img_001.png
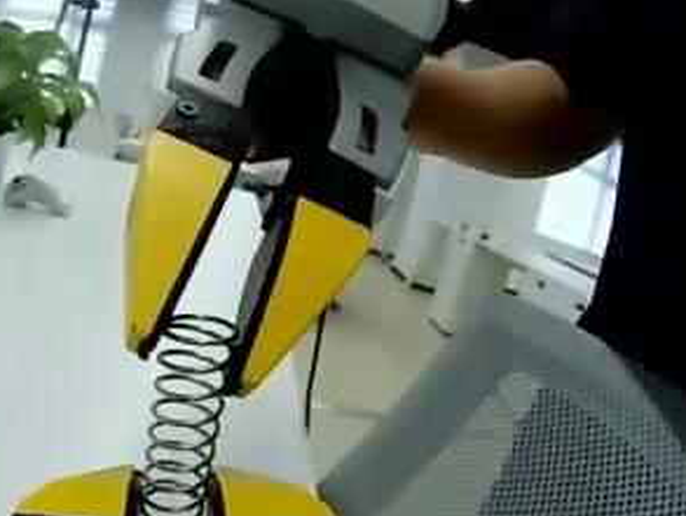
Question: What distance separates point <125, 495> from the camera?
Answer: about 0.081 metres

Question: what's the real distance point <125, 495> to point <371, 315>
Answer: about 3.860 metres

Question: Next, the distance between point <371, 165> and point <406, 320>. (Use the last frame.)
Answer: about 3.966 metres

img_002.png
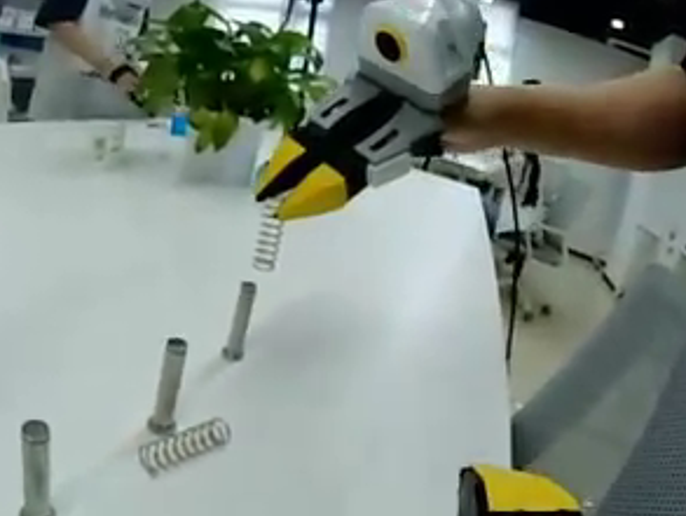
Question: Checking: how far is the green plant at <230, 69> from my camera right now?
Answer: about 0.801 metres

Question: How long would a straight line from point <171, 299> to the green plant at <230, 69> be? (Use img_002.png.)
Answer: about 0.539 metres

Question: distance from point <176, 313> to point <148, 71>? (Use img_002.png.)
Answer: about 0.616 metres

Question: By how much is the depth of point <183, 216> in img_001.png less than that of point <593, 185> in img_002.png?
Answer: 4.737 metres

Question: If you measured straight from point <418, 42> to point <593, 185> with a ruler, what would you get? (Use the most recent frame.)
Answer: about 5.319 metres

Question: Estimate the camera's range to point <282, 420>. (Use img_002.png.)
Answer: about 0.297 metres

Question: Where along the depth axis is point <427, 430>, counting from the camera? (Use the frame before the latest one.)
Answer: about 0.288 metres

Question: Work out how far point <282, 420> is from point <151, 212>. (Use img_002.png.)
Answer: about 0.425 metres

